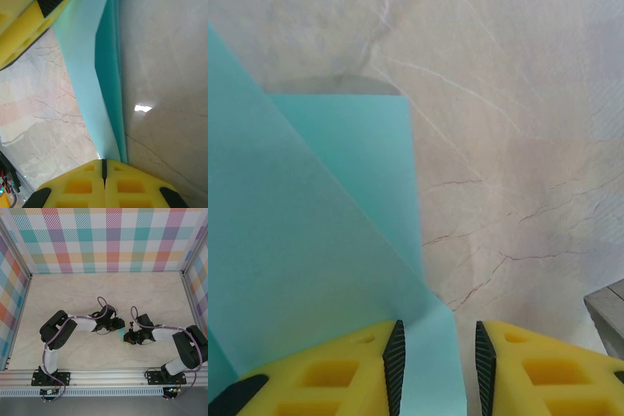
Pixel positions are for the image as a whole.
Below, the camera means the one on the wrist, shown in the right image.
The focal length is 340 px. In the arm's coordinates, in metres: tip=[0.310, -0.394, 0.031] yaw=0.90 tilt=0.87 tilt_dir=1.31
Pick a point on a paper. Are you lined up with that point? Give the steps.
Paper: at (294, 260)
Going straight down, the gripper lands at: (409, 324)
Error right in the image ≈ -0.033 m
Error up in the image ≈ 0.027 m
Image right, in the arm's axes = (cos(yaw), sin(yaw)) = (cos(0.90), sin(0.90)) = (0.622, 0.783)
Image up, in the arm's axes = (-sin(yaw), cos(yaw)) = (-0.783, 0.622)
Move = error right × image right + error up × image up = -0.033 × (0.622, 0.783) + 0.027 × (-0.783, 0.622) = (-0.042, -0.009) m
Target = tip + move = (0.310, -0.394) + (-0.042, -0.009) = (0.268, -0.403) m
Distance to move = √((-0.042)² + (-0.009)²) = 0.043 m
Lined up (within 0.02 m)? 0.043 ≥ 0.02, so no
